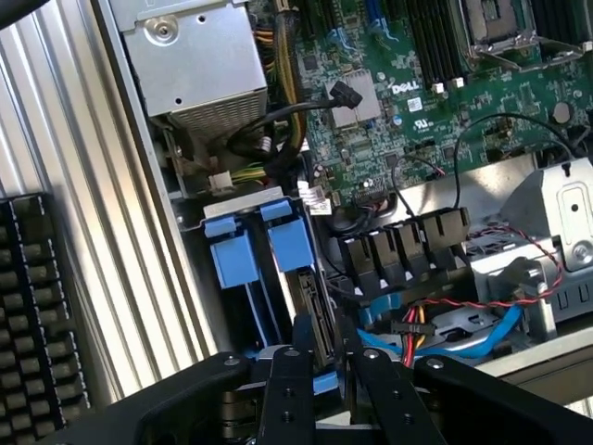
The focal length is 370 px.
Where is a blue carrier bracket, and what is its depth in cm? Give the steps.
Location: (287, 229)
Opposite edges: (277, 201), (298, 268)
Apparent size = sqrt((298 - 277)^2 + (268 - 201)^2) = 70 px
True size ≈ 4.0 cm
Distance = focal length * true size / apparent size = 370 * 4.0 / 70 = 21.1 cm
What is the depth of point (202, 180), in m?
0.217
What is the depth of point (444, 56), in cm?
34.5
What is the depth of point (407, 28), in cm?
34.3
